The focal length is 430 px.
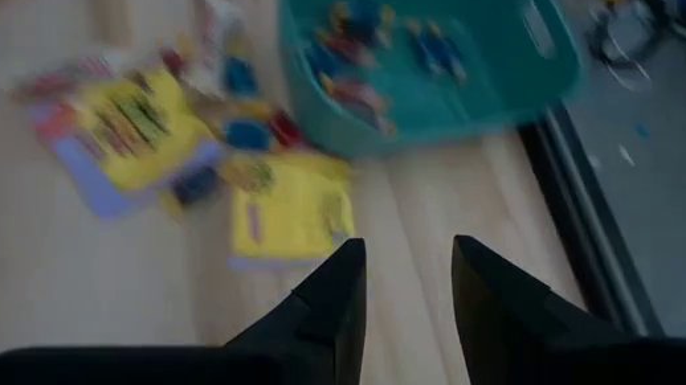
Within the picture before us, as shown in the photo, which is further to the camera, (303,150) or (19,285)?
(303,150)

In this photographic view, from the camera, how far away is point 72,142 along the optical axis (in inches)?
9.89

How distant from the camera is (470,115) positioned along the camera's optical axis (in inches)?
13.78

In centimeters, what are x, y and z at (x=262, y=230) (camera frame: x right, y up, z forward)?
(-4.9, -2.4, 27.0)

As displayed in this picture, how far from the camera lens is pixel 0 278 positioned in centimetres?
23.1

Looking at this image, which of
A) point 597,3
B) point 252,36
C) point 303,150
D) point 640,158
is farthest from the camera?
point 597,3

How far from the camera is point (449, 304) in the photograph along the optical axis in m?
0.295

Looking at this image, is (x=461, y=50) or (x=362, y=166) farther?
(x=461, y=50)

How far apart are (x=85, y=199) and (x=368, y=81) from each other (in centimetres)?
20.7

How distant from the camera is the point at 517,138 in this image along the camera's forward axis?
14.30 inches

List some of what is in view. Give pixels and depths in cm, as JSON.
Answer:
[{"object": "square yellow packet", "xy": [290, 211], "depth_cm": 27.5}]

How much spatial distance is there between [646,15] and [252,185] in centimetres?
211.9

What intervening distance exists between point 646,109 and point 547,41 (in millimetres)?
1770

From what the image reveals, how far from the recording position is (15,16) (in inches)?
11.02

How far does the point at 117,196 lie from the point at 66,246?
0.122 feet

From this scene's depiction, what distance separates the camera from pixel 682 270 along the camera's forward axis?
57.47 inches

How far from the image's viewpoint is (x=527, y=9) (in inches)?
12.94

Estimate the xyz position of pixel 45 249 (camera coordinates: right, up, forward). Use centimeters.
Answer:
(-16.3, -3.1, 24.1)
